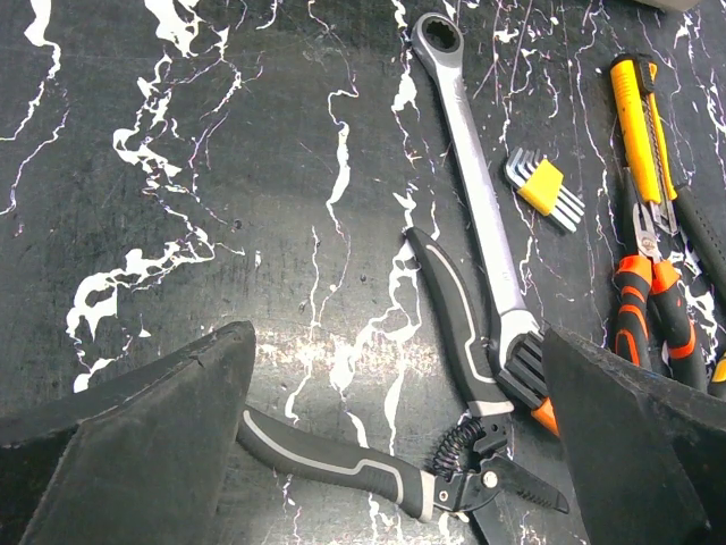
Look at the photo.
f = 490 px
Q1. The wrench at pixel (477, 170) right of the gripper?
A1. yes

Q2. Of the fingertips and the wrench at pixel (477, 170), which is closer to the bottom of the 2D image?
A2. The fingertips are closer to the bottom edge than the wrench at pixel (477, 170).

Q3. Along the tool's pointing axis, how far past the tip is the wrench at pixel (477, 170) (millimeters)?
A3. Roughly 143 mm ahead of the tips.

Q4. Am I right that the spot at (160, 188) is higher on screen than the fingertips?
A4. Yes.

